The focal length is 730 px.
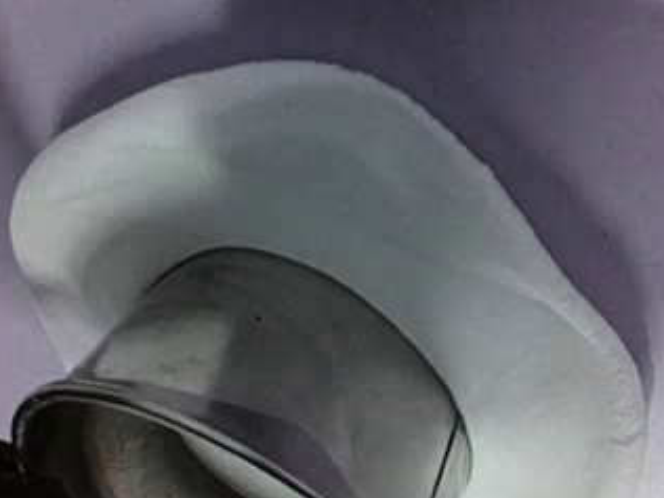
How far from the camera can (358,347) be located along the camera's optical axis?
0.324 feet

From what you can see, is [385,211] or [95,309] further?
[95,309]

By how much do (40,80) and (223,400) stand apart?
61 millimetres

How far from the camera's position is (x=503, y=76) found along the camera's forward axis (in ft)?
0.264

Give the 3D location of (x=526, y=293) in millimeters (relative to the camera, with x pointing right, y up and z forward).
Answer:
(25, -6, 92)

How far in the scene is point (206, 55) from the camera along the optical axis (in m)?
0.095

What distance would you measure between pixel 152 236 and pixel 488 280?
0.173 ft

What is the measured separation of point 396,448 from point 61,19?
0.080m

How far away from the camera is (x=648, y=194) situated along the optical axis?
0.080 meters

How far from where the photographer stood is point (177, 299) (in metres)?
0.104

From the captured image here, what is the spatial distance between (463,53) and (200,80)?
0.119 feet

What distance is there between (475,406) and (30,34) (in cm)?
9.0

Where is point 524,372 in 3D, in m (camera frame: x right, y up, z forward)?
(0.027, -0.018, 0.098)

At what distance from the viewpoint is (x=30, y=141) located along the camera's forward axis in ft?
0.393

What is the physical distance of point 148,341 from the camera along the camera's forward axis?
0.323 ft

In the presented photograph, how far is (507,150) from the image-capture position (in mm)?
85

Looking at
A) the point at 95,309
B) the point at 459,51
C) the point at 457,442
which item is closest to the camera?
the point at 459,51

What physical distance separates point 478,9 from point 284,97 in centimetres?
2.7

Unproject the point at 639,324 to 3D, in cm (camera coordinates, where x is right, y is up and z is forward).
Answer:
(4.1, -1.0, 9.0)

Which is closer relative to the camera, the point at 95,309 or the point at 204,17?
the point at 204,17

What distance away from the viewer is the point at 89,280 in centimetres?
12.3

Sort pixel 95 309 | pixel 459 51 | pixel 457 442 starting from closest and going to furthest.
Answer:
pixel 459 51, pixel 457 442, pixel 95 309

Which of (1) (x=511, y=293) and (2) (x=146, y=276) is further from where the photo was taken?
(2) (x=146, y=276)
